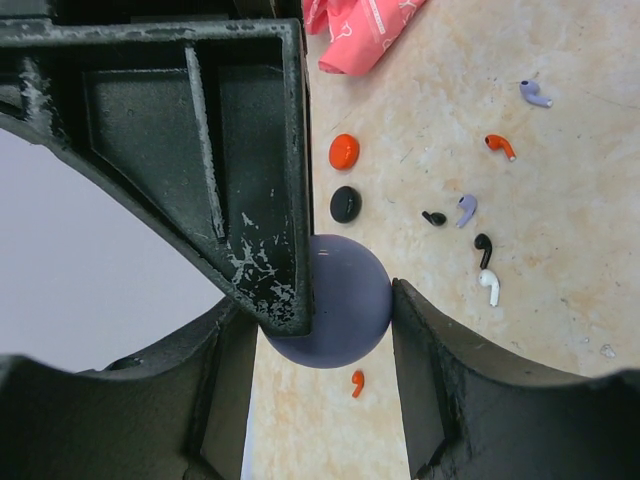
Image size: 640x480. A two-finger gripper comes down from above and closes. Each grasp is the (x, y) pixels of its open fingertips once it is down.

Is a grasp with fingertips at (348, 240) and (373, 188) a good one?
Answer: No

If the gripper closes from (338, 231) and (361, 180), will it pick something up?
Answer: Yes

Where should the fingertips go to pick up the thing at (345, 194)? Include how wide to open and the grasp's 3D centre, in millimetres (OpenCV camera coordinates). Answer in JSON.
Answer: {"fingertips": [[343, 231], [355, 180]], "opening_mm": 69, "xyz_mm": [32, -46, 516]}

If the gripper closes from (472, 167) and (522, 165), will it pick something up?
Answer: No

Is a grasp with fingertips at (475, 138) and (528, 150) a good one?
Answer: Yes

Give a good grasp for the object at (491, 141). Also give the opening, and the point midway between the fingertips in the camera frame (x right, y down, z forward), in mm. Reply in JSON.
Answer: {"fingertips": [[482, 169], [515, 117]], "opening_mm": 53, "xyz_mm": [159, -89, 357]}

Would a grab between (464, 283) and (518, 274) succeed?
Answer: Yes

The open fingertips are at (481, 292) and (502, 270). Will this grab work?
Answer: Yes

